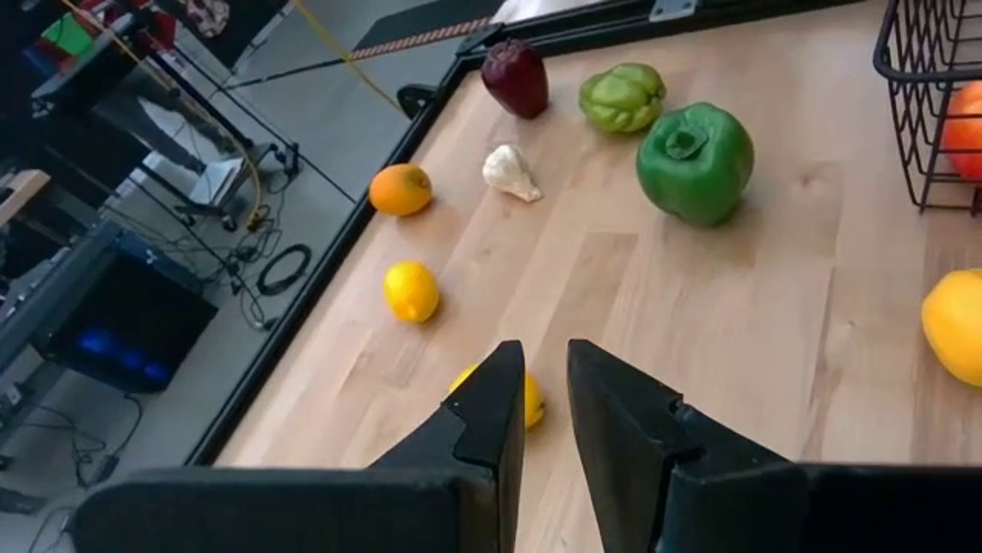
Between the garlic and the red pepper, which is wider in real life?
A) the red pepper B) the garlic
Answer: A
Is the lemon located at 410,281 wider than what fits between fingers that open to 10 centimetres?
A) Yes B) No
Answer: B
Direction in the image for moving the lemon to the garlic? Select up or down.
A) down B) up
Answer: B
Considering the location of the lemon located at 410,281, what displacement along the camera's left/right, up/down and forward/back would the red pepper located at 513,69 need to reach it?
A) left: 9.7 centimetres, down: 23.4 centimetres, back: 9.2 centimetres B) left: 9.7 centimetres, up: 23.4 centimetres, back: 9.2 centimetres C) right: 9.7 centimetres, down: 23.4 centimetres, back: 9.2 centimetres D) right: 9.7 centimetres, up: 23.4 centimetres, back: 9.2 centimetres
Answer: A
